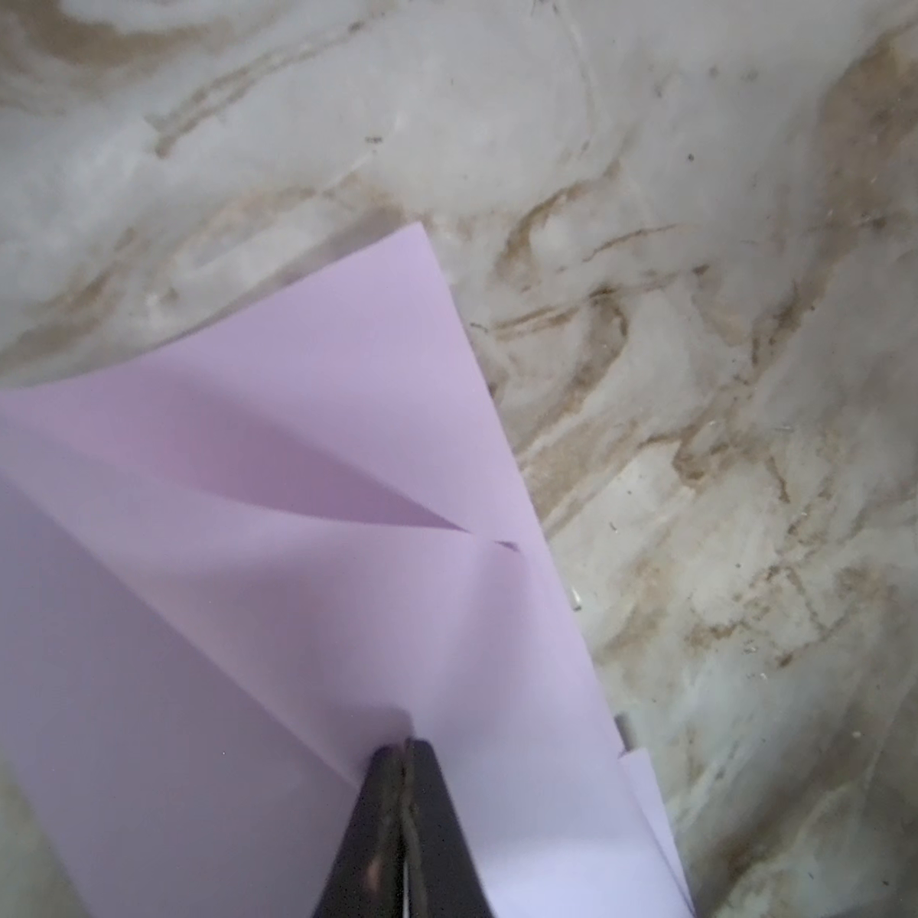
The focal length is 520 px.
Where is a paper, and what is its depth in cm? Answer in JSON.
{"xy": [222, 546], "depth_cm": 8.7}
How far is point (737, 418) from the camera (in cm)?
10.9
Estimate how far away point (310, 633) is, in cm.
9.1
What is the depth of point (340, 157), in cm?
9.0
